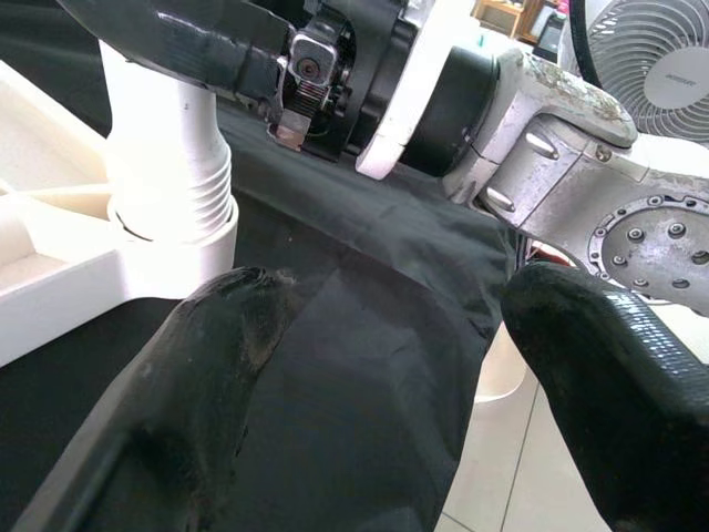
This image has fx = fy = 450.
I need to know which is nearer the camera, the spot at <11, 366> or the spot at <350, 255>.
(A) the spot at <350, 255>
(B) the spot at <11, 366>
B
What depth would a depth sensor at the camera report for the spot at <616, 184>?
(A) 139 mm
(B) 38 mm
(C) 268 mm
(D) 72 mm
A
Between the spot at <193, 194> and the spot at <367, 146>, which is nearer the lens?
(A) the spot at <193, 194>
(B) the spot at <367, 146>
B
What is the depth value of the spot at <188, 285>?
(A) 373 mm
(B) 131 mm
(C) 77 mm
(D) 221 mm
D
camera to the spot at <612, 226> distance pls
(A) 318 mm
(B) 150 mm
B
